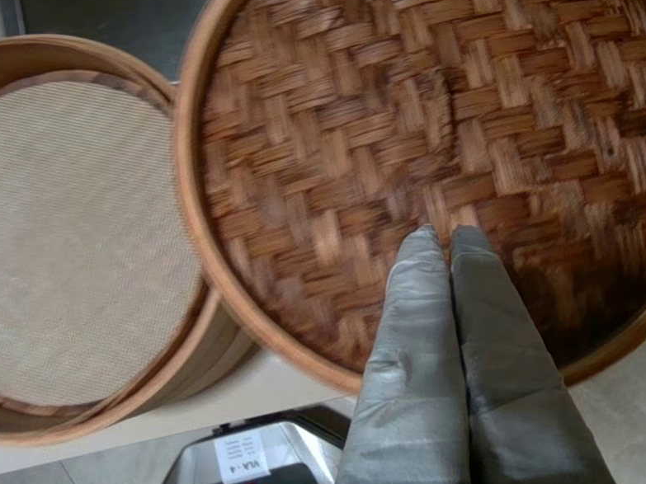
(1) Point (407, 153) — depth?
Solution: 24.7cm or so.
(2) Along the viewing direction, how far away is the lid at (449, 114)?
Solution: Around 24.4cm.
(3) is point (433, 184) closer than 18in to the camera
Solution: yes
